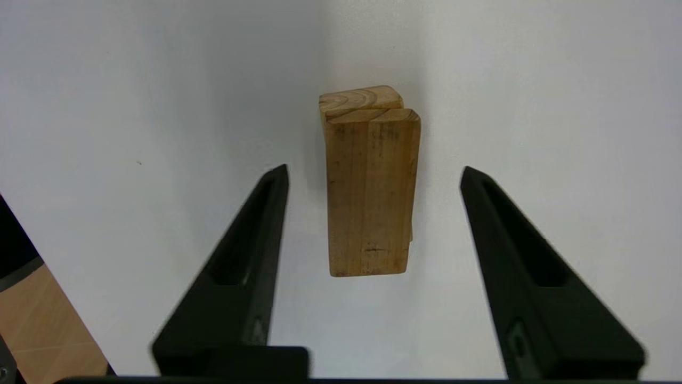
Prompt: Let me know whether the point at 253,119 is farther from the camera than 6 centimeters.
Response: yes

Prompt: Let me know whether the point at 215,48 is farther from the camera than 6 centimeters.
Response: yes

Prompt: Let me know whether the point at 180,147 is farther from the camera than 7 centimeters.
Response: yes

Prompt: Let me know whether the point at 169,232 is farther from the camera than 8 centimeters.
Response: yes

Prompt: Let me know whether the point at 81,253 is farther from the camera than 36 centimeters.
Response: no

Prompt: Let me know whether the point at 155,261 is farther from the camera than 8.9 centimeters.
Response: yes

